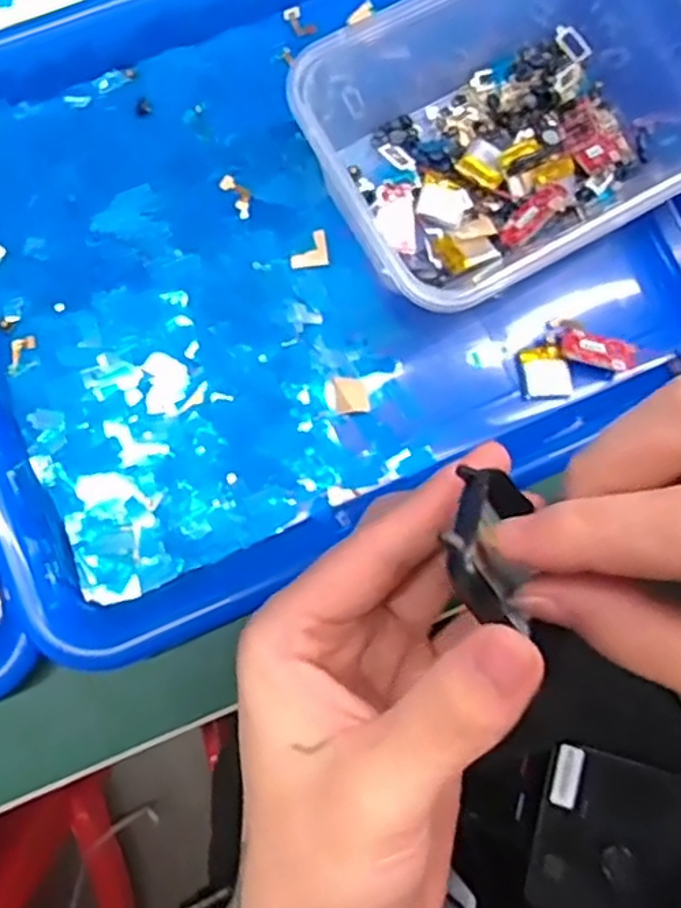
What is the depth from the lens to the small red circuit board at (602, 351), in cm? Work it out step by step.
Opposite edges: (558, 341), (638, 361)
Real size across the line of sight ~ 3.4 cm
Apparent size = sqrt((638 - 558)**2 + (361 - 341)**2) = 82 px
Focal length ~ 760 px
Distance = focal length * real size / apparent size = 760 * 3.4 / 82 = 31.5 cm
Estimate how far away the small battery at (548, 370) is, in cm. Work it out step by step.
Opposite edges: (520, 373), (571, 373)
Real size across the line of sight ~ 2.1 cm
Apparent size = 571 - 520 = 51 px
Distance = focal length * real size / apparent size = 760 * 2.1 / 51 = 31.3 cm
